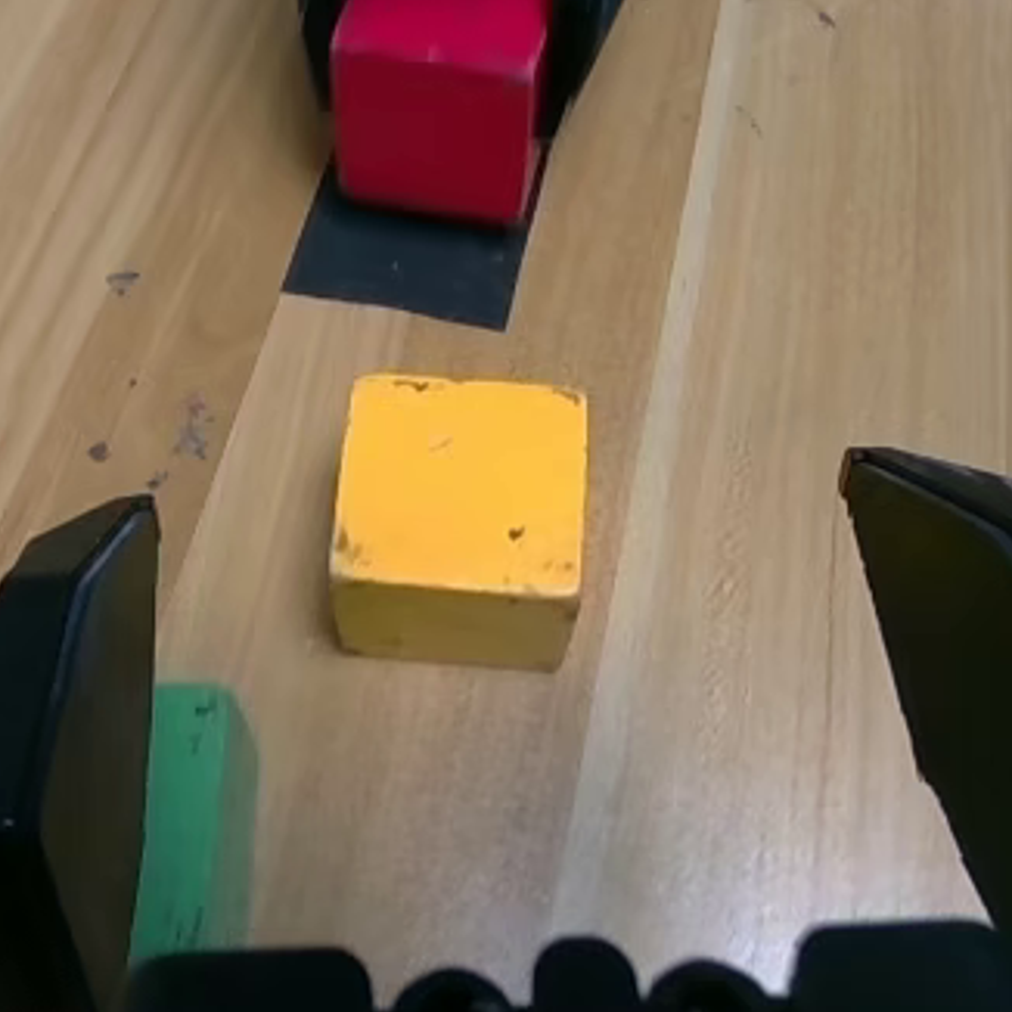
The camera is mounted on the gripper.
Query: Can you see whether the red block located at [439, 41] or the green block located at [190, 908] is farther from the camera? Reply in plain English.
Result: The more distant is the red block.
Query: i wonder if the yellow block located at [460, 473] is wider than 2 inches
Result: No
